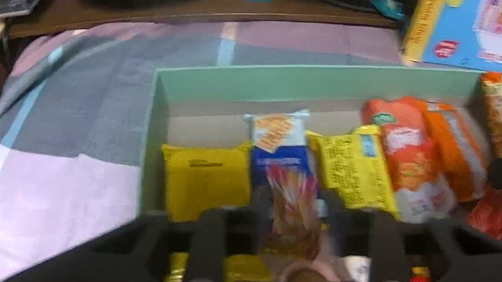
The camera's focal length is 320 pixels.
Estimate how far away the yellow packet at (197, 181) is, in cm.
22.0
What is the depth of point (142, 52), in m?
0.300
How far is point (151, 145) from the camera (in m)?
0.197
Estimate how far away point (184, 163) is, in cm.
21.2
